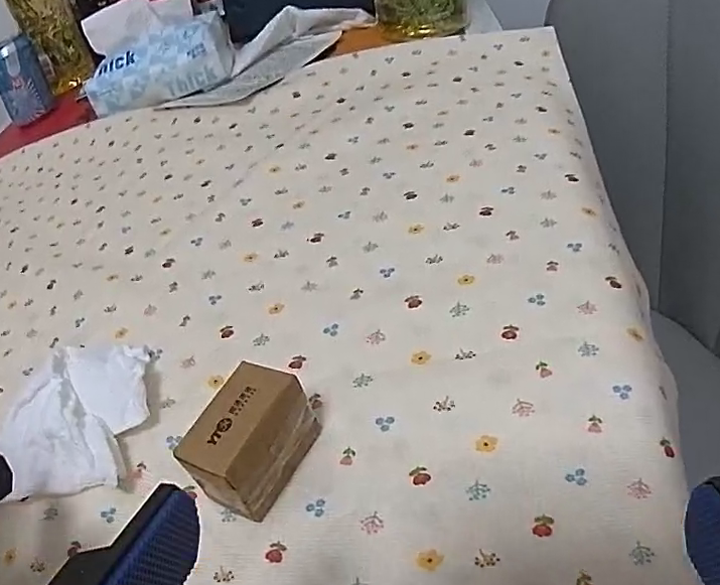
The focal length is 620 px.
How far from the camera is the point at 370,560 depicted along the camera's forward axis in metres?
0.189

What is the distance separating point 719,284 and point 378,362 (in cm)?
44.8

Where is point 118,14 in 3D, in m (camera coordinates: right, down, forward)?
(-0.244, -0.271, 0.534)

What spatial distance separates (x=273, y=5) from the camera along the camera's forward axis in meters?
0.600

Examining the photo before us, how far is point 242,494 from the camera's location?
198 mm

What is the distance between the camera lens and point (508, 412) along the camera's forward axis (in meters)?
0.219

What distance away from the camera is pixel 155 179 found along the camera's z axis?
0.443 meters

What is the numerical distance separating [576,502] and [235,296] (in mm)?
194

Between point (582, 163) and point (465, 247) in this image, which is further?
point (582, 163)

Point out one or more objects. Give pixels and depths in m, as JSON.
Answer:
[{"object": "tissue", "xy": [78, 424], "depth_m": 0.245}, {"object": "box", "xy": [249, 439], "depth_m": 0.199}]

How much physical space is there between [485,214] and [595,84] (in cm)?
32.4

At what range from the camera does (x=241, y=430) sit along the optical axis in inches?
7.94

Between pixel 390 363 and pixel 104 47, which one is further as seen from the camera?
pixel 104 47

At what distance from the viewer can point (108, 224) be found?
1.344 feet

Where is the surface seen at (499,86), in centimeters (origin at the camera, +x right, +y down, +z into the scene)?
(10.0, -15.2, 42.9)

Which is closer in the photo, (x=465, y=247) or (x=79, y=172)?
(x=465, y=247)

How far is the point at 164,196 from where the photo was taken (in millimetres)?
415

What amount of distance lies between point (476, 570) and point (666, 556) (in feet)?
0.197
